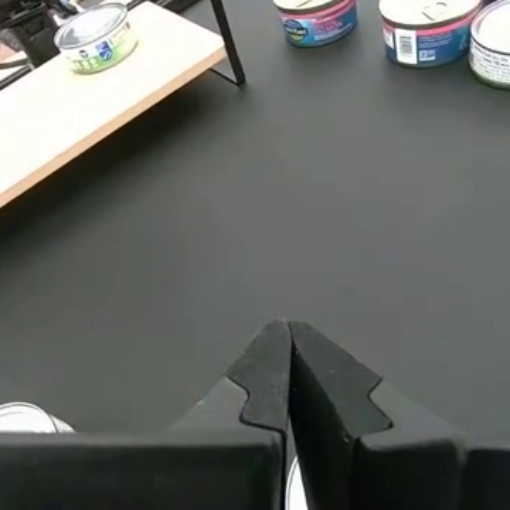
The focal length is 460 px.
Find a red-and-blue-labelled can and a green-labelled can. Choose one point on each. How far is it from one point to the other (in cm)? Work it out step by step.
Red-and-blue-labelled can: at (312, 33), depth ~ 47.2 cm
Green-labelled can: at (95, 40), depth ~ 46.5 cm
Offset in the image plane ~ 22.1 cm
Depth offset = 47.2 - 46.5 = 0.7 cm
Straight-line distance = sqrt(offset in the image plane**2 + depth offset**2) = sqrt(22.1**2 + 0.7**2) = 22.1 cm
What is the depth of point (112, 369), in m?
0.32
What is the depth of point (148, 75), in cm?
45.2
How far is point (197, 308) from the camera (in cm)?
32.9
